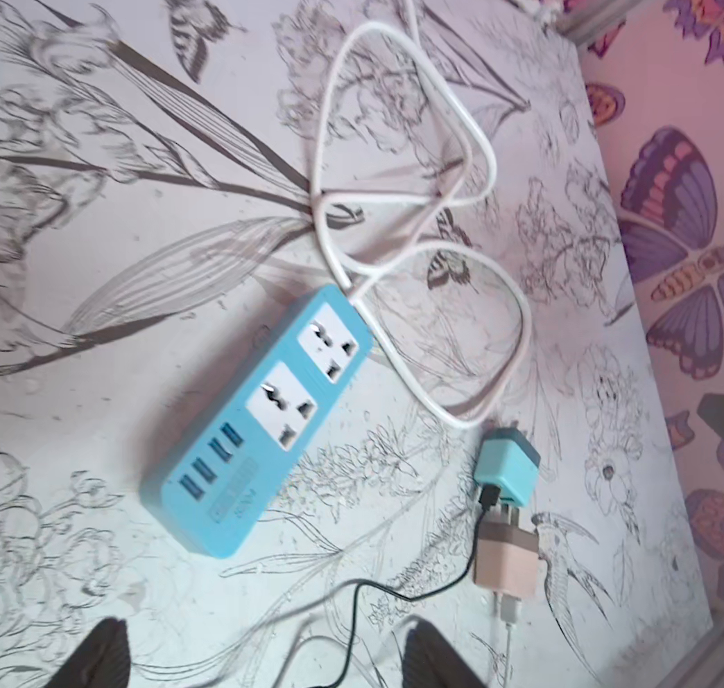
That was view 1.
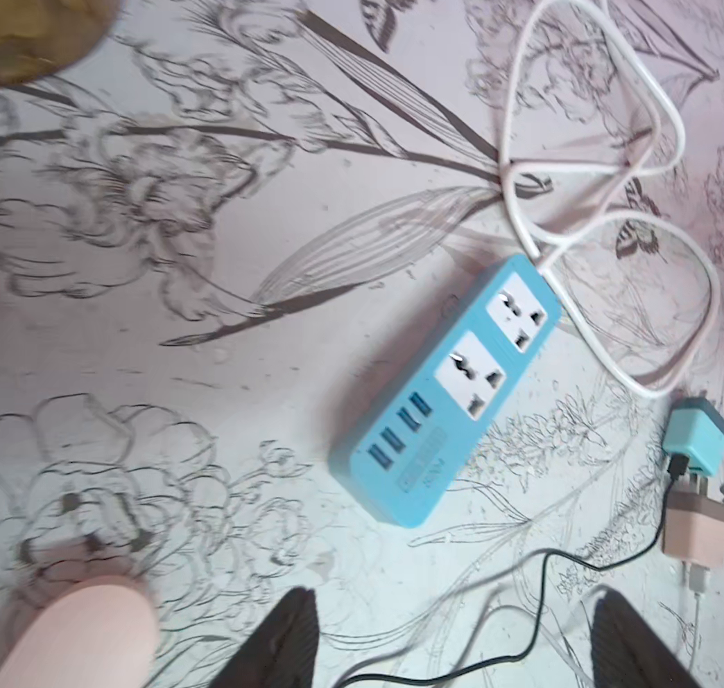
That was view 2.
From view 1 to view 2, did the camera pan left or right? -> left
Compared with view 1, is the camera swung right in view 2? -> no
